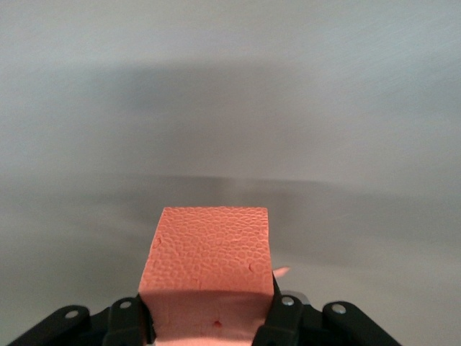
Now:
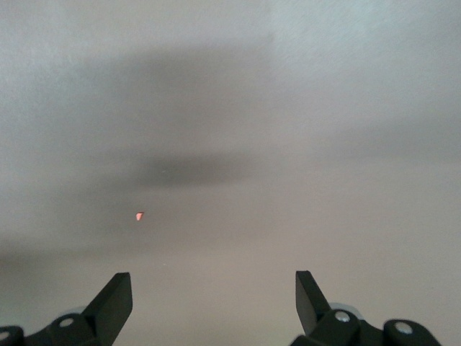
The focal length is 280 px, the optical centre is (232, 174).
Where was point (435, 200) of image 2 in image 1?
out of view
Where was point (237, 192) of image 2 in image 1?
[426, 269]
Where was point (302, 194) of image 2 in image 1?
out of view
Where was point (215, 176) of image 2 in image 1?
[401, 241]
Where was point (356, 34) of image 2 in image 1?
out of view
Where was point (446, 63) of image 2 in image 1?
out of view
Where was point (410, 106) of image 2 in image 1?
out of view
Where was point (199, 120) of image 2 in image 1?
[409, 158]
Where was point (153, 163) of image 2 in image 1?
[311, 209]
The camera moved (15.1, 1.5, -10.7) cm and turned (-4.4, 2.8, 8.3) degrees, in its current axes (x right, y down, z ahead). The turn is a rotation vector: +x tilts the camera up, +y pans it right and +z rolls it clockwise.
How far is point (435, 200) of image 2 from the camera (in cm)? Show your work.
In image 1: out of view, so can't triangulate
Depth ≈ 33.5 cm
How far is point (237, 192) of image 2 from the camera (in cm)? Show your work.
In image 1: (426, 269)
Lens distortion: small
Without the rotation = (426, 269) rotated by (4.4, -2.8, -8.3) degrees = (413, 217)
Parallax in x = 413 - 237 = 176 px
Pixels from centre = 413 - 232 = 181 px
Depth = (focal length × move right - pixels from centre × move ahead) / parallax = (280 × 15.1 - 181 × (-10.7)) / 176 = (4228 - (-1936.7)) / 176 = 6164.7 / 176 = 35.0 cm
